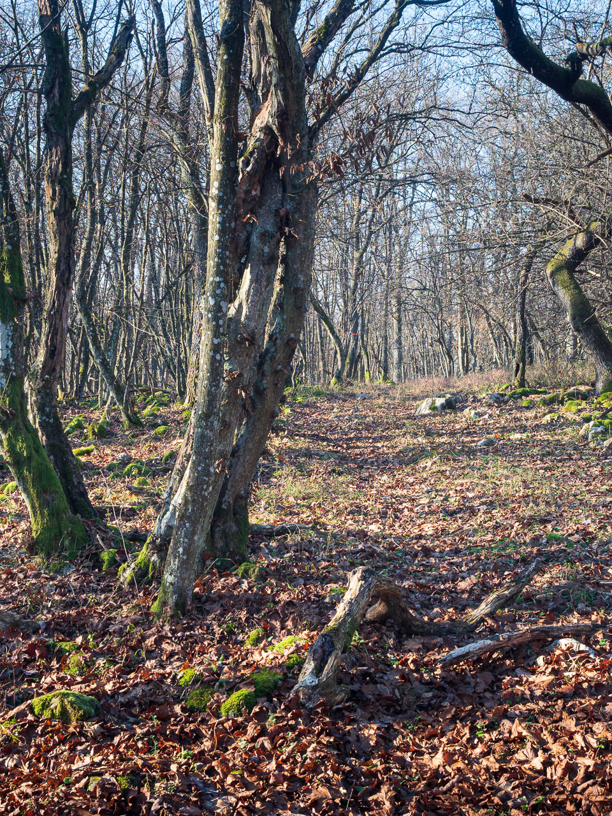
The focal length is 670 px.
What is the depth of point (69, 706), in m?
3.885
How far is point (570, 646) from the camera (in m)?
4.480
